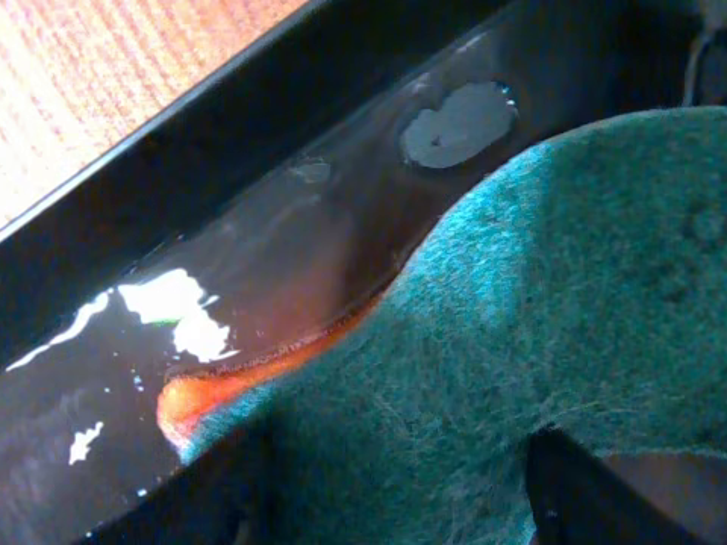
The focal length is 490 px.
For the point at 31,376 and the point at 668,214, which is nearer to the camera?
the point at 668,214

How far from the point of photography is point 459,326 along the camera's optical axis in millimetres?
79

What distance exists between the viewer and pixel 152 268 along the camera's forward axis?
10.5 centimetres

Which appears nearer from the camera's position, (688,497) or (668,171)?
(668,171)

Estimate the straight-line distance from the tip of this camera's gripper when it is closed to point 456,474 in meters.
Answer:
0.017

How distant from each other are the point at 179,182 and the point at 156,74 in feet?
0.078

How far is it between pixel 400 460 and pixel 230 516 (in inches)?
1.10

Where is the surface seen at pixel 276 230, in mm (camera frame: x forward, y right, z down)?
(103, -18, -9)

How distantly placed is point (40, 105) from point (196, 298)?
0.049 metres

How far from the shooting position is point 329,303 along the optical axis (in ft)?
0.347

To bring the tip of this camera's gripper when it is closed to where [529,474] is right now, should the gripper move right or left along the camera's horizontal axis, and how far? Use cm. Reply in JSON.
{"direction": "right", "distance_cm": 2.4}

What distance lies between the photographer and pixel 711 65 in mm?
94

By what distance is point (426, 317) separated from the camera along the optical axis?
0.081 metres

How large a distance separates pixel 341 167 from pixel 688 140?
0.205 feet

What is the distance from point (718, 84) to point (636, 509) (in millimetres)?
86

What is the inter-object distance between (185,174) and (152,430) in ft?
0.189

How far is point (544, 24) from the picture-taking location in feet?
0.310

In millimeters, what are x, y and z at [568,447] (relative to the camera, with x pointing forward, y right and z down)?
(78, 34, 29)

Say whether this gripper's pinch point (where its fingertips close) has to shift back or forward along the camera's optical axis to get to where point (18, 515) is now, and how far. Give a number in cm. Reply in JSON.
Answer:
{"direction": "forward", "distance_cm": 2.1}

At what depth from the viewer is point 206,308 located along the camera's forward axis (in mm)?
107

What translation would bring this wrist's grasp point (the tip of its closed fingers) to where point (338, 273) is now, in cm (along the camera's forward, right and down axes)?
(0.9, -1.1, -3.4)

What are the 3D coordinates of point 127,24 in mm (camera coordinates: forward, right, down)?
(99, -46, -49)

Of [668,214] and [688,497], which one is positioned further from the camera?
[688,497]

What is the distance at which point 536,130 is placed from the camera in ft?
0.322

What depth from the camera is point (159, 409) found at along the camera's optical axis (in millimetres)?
110
